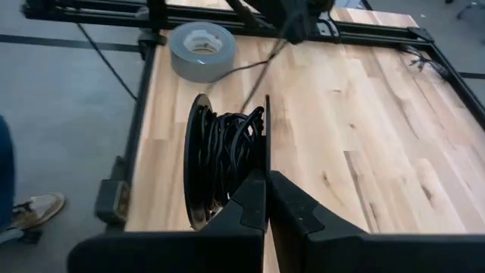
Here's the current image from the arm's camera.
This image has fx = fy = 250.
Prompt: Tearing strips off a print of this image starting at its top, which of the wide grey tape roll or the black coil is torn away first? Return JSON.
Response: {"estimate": "the wide grey tape roll"}

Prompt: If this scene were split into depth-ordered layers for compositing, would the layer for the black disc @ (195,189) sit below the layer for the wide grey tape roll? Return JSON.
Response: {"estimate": "no"}

